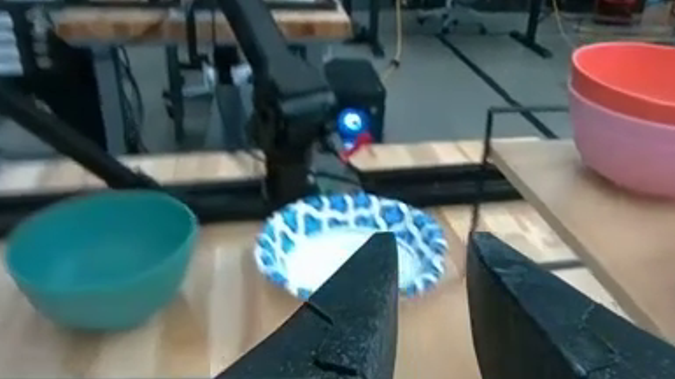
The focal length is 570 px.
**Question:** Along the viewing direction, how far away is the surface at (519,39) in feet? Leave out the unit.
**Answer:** 16.1

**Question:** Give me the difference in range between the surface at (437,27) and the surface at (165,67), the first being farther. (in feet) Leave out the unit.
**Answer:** 7.7

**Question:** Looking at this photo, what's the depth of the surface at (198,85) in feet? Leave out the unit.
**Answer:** 10.1

